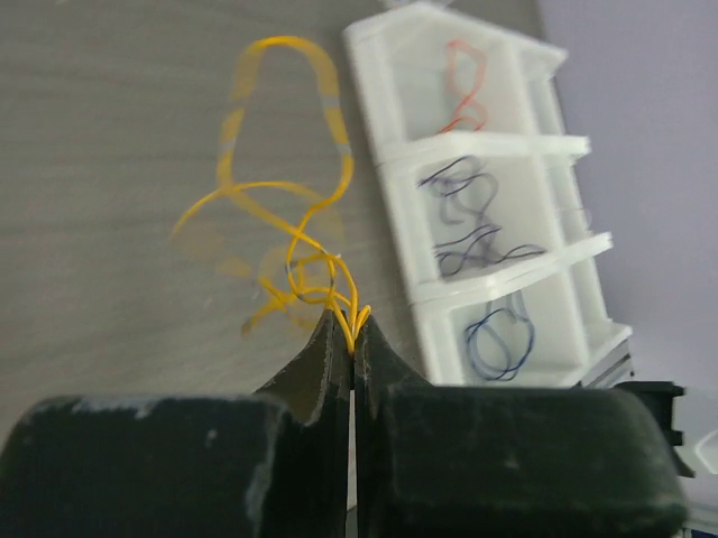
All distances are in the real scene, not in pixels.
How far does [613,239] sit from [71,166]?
0.76 meters

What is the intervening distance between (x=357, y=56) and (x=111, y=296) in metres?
0.27

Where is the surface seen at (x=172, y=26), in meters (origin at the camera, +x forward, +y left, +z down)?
(0.297, 0.128, -0.167)

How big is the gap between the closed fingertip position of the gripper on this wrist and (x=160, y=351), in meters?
0.16

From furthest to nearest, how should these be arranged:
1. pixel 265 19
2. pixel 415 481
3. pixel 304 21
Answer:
pixel 304 21
pixel 265 19
pixel 415 481

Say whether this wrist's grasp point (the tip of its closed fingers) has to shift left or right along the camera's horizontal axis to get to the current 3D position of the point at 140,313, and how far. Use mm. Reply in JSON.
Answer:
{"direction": "left", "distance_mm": 126}

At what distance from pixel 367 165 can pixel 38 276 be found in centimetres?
26.4

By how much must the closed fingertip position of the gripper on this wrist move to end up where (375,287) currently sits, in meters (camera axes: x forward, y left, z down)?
(0.234, -0.016, -0.004)

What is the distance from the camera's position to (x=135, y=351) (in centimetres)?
25.3

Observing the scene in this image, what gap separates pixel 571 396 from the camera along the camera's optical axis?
1.38 inches

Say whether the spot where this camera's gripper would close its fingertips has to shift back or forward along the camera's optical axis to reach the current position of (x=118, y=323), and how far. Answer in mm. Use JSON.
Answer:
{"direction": "forward", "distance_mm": 100}

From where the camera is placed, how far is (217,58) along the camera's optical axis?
1.036 feet

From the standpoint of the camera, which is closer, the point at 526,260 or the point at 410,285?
the point at 410,285

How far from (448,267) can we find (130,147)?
29.8 cm

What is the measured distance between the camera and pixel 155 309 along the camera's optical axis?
0.26 meters

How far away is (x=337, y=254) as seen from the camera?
1.179 feet

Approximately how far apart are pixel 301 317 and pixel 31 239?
0.17 meters

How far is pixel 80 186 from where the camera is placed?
247 mm

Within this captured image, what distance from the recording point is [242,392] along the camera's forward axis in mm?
291

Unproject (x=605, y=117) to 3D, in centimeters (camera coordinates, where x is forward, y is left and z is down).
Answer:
(71.0, -39.9, -25.2)

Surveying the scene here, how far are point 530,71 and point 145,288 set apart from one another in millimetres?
521

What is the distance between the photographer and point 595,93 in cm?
71.6

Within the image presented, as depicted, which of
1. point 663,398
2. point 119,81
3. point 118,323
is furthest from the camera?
point 663,398

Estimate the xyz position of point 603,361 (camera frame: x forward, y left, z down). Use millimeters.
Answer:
(666, -370, 137)

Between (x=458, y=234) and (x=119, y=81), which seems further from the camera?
(x=458, y=234)

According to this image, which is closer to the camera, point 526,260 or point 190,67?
point 190,67

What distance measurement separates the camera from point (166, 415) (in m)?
0.03
